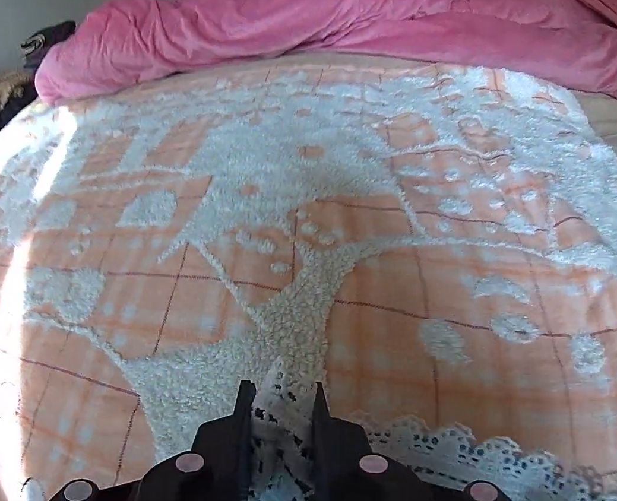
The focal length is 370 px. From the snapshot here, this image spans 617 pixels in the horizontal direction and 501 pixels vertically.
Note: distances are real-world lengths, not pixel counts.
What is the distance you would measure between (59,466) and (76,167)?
35.6cm

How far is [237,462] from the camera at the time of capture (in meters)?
0.07

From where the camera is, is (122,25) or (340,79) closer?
(340,79)

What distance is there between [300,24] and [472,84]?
0.947ft

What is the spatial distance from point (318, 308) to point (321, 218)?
0.07 metres

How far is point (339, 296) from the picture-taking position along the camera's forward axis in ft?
0.65

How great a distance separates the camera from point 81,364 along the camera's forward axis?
187 millimetres

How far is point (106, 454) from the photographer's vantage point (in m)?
0.15

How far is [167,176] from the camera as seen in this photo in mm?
312

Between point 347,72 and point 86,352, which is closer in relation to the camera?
point 86,352

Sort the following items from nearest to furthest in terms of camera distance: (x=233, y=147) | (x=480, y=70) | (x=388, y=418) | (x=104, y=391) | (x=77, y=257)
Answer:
(x=388, y=418) → (x=104, y=391) → (x=77, y=257) → (x=233, y=147) → (x=480, y=70)

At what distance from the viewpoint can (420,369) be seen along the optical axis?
16.4 centimetres

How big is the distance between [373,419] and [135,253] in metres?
0.20

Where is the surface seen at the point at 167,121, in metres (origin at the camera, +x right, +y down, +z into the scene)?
(-0.167, -0.164, 0.405)

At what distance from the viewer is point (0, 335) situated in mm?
212

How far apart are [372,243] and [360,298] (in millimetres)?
41

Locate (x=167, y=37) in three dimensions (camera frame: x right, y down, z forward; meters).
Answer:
(-0.233, -0.383, 0.525)

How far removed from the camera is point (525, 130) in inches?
11.84

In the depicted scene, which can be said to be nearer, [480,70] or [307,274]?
[307,274]

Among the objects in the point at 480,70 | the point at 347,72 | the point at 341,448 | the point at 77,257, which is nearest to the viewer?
the point at 341,448

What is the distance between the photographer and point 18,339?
20.8 centimetres

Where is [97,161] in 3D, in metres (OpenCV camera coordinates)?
(-0.244, -0.113, 0.371)

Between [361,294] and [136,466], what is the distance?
5.96 inches
